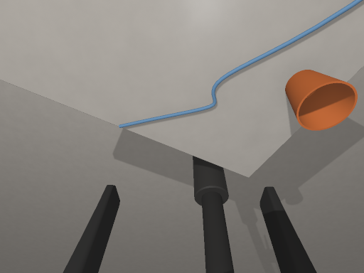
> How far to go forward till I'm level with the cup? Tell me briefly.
Roughly 27.8 centimeters.
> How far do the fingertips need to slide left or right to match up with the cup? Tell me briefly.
About 23.3 centimeters right, I think.
